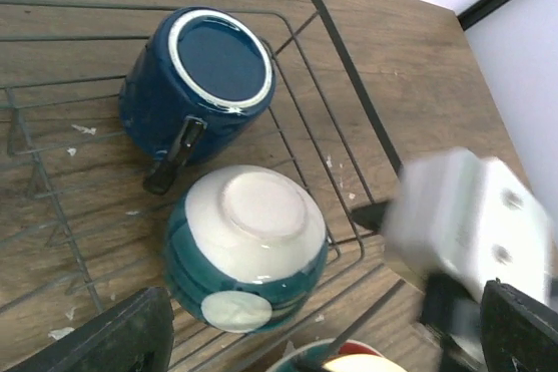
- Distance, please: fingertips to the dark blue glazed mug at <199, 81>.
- About 179 mm.
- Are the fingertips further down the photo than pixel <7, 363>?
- No.
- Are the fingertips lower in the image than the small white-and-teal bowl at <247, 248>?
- Yes.
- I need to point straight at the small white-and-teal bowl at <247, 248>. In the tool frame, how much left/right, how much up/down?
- Left: 45 mm; down: 67 mm.
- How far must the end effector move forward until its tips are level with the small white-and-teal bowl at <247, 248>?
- About 115 mm.
